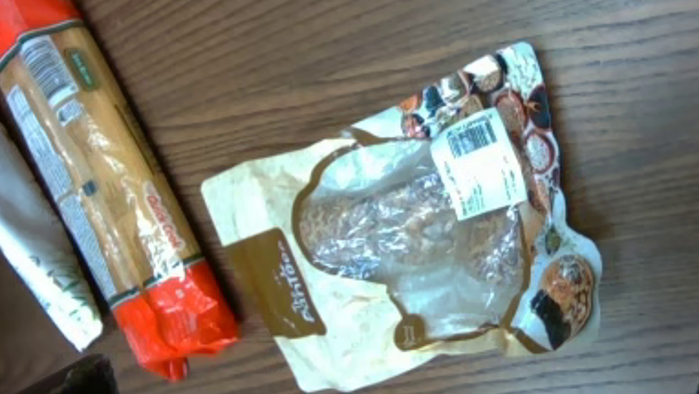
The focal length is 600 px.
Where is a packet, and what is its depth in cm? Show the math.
Location: (407, 253)
Edge pixels: (367, 119), (460, 352)
Size in pixels = √((460 − 367)² + (352 − 119)²) = 251 px
True size ≈ 13.4 cm
Distance from the camera = focal length × true size / size in pixels = 600 × 13.4 / 251 = 32.0 cm
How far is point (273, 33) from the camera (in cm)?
36.4
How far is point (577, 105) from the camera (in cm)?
30.4
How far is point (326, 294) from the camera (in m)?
0.34
